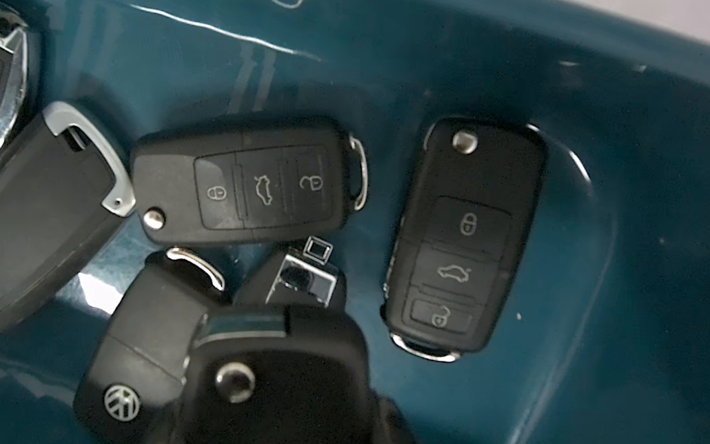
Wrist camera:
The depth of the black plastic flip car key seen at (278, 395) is 77 mm.
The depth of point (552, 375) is 166 mm.
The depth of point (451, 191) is 133 mm.
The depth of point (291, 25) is 127 mm.
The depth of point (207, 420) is 76 mm.
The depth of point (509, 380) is 167 mm.
